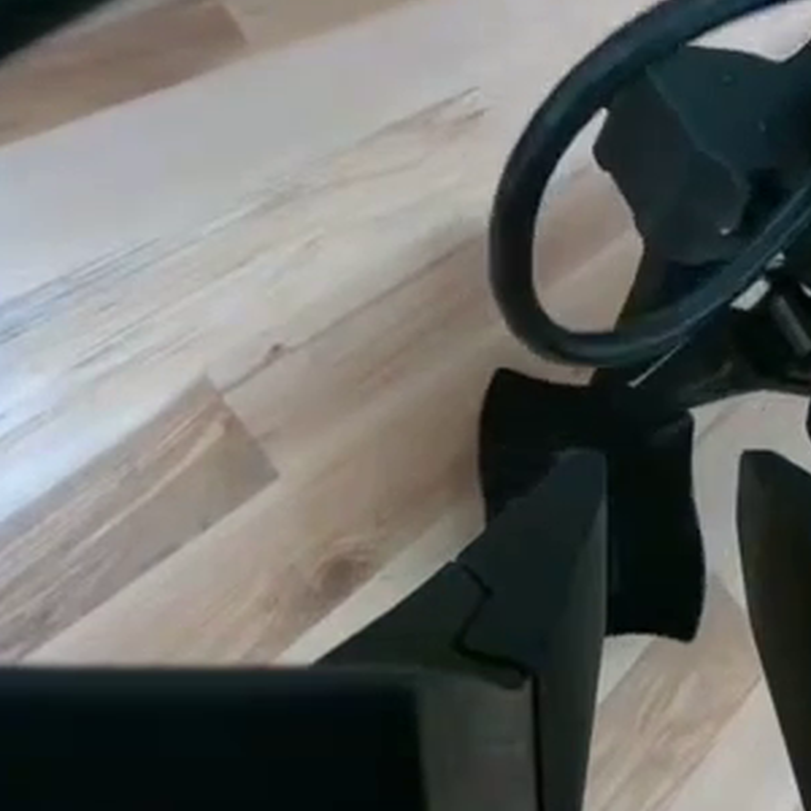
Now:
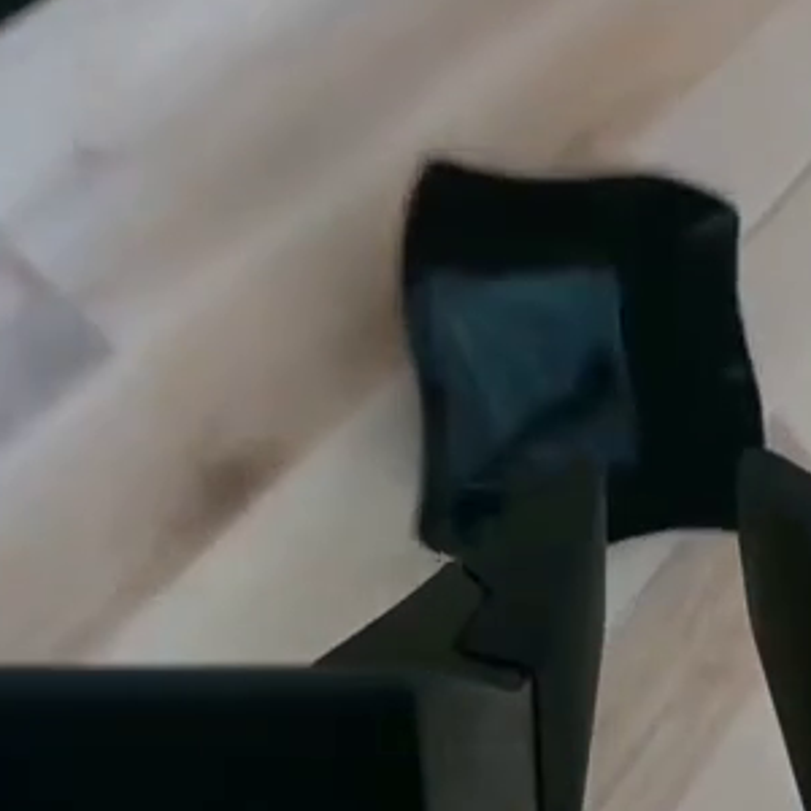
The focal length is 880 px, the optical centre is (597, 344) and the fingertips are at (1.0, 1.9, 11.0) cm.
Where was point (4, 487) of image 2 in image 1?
[199, 561]
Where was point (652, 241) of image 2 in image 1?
[632, 434]
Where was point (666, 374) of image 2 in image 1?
[646, 525]
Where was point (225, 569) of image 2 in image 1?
[333, 632]
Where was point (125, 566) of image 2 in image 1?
[268, 623]
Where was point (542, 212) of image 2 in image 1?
[571, 409]
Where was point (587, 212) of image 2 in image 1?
[599, 412]
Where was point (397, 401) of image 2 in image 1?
[460, 523]
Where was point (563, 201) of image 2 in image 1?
[585, 404]
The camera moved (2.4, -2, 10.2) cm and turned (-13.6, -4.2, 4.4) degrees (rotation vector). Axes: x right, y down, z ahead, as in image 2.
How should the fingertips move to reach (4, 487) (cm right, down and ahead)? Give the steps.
In image 1: (199, 561)
Lens distortion: small
Without the rotation = (199, 561) rotated by (13.6, 4.2, -4.4) degrees = (295, 370)
Shift in x = 295 - 4 = 291 px
Pixels from centre = 295 - 597 = -302 px
Depth = (focal length * move right - pixels from centre * move ahead) / shift = (880 * 2.4 - (-302) * 10.2) / 291 = (2112 - (-3080.4)) / 291 = 5192.4 / 291 = 17.8 cm
Right of the camera ≈ -12.2 cm
Down from the camera ≈ 2.9 cm
From the fingertips = (right, down, depth) - fingertips = (-12.2, 2.9, 17.8) - (1.0, 1.9, 11.0) = (-13.2, 1.0, 6.8) cm
Between the fingers? no
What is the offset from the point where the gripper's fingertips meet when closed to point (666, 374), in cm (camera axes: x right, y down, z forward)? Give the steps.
In image 1: (646, 525)
Lens distortion: small
Without the rotation = (646, 525) rotated by (13.6, 4.2, -4.4) degrees = (715, 308)
Shift in y = 308 - 374 = -66 px
Pixels from centre = 308 - 344 = -36 px
Depth = (focal length * move down - pixels from centre * move ahead) / shift = (880 * (-2) - (-36) * 10.2) / (-66) = (-1760 - (-367.2)) / (-66) = -1392.8 / (-66) = 21.1 cm
Right of the camera = (x - centre x) * depth / focal length = (666 - 597) * 21.1 / 880 = 1.7 cm
Down from the camera = (y - centre y) * depth / focal length = (374 - 344) * 21.1 / 880 = 0.7 cm
From the fingertips = (right, down, depth) - fingertips = (1.7, 0.7, 21.1) - (1.0, 1.9, 11.0) = (0.7, -1.2, 10.1) cm
Between the fingers? no
